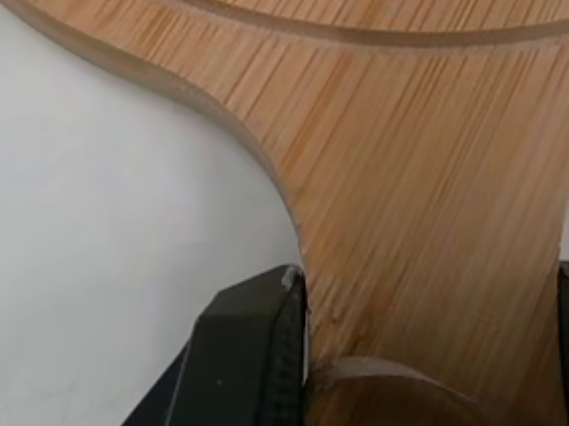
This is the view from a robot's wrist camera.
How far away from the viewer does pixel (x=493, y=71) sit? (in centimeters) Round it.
11
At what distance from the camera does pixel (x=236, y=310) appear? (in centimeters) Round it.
8
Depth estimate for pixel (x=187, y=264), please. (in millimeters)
115
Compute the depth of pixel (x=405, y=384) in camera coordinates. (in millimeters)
92
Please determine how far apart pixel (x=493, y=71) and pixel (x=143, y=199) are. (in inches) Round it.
2
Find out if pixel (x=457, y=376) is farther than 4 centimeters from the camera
yes
